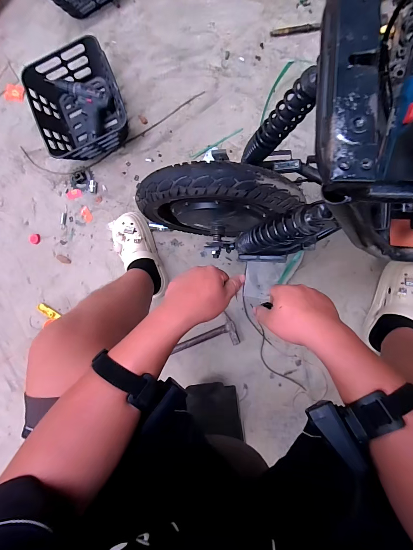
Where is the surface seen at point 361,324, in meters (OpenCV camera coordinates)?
(0.473, 0.152, 0.823)

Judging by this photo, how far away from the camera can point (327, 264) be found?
0.835 metres

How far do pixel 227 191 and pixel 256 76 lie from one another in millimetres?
677

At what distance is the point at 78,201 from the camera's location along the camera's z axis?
0.940m

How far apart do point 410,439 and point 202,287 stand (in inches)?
10.32

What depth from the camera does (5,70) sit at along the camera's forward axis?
102.3 centimetres

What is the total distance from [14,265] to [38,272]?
0.097 m

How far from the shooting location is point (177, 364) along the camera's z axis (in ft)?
2.823

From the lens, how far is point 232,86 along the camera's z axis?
0.911 metres

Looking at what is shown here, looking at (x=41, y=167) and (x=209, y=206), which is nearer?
(x=209, y=206)

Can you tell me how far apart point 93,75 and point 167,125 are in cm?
33.2

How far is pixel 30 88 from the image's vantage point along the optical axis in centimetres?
88.6

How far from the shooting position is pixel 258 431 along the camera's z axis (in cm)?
83.2

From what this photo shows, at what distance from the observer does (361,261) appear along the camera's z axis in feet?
2.712

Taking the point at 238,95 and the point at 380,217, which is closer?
the point at 380,217

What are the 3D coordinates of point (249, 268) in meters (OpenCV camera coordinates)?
(0.137, -0.020, 0.855)

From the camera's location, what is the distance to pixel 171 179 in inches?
19.35

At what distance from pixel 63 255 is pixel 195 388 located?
629 millimetres

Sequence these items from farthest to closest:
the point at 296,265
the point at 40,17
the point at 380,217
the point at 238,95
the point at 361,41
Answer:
the point at 40,17 → the point at 238,95 → the point at 296,265 → the point at 380,217 → the point at 361,41

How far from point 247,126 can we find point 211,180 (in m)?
0.566

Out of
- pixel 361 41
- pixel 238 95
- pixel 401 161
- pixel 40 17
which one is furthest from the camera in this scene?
pixel 40 17

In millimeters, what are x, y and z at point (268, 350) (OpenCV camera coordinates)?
(193, 238, 845)

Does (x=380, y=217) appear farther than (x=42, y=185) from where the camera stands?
No
